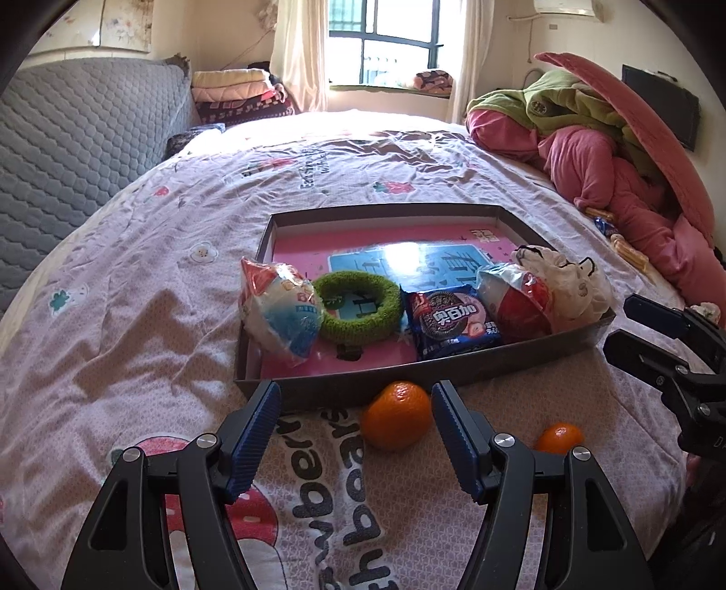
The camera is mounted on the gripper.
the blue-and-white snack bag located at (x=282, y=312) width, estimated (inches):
2
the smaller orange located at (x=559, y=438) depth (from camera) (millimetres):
123
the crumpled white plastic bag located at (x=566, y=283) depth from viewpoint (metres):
0.16
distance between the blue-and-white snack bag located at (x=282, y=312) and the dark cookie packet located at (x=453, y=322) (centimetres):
11
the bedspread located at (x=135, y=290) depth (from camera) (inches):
9
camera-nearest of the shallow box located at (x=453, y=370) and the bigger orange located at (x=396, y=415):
bigger orange
